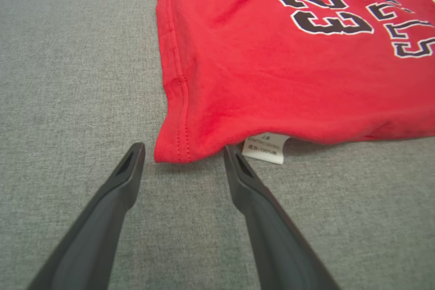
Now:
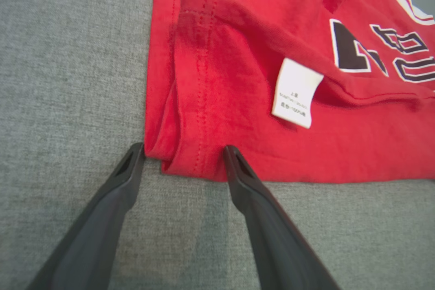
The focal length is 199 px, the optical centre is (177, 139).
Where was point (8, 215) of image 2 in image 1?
[94, 153]
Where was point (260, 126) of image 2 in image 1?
[257, 77]
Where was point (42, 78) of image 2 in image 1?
[104, 81]
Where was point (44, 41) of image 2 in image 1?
[103, 63]
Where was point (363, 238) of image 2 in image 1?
[397, 148]
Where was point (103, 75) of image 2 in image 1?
[139, 72]
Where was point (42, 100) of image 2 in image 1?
[106, 91]
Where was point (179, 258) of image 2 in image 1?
[213, 171]
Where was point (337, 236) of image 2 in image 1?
[363, 148]
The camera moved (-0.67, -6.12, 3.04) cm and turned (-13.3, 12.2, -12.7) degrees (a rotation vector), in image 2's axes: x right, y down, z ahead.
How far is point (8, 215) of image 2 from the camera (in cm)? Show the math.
Match in image 1: (94, 153)
Lens distortion: too large to triangulate
Depth by eye ≈ 7.5 cm
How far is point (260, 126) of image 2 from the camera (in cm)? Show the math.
Match in image 1: (257, 77)
Lens distortion: small
With the camera's turn undone = (257, 77) rotated by (13.3, -12.2, 12.7) degrees = (233, 44)
Disparity in y = 44 - 126 = -82 px
Pixels from centre = 44 - 139 = -95 px
Depth = (focal length × move down - pixels from centre × move ahead) / disparity = (199 × (-6.12) - (-95) × 3.04) / (-82) = (-1217.88 - (-288.8)) / (-82) = -929.08 / (-82) = 11.3 cm
